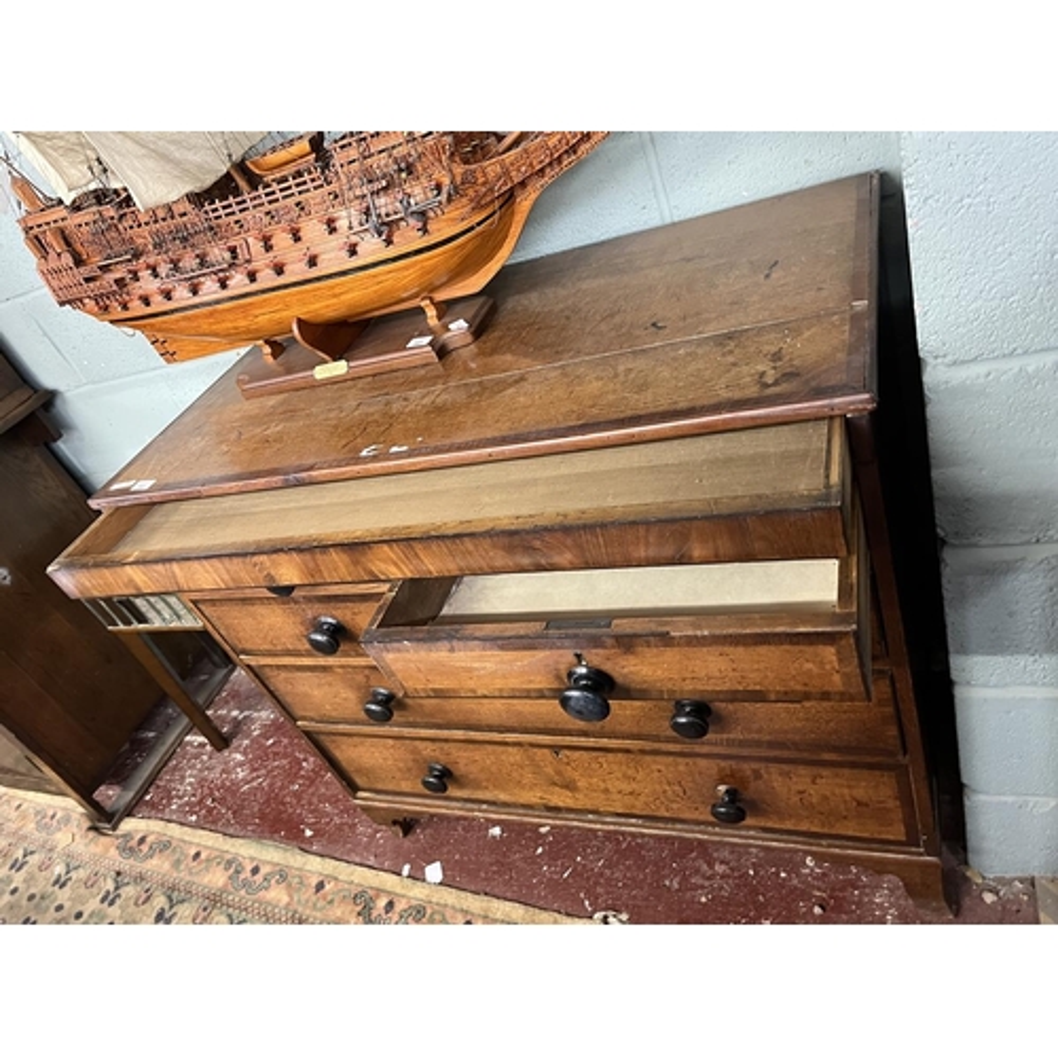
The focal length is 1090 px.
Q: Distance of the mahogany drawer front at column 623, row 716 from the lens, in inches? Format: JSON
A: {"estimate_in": 57.1}
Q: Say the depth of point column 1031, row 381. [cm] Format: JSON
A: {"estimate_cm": 117.5}
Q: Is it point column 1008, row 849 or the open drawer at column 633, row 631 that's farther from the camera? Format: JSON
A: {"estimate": "point column 1008, row 849"}
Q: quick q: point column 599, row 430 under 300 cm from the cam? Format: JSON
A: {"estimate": true}
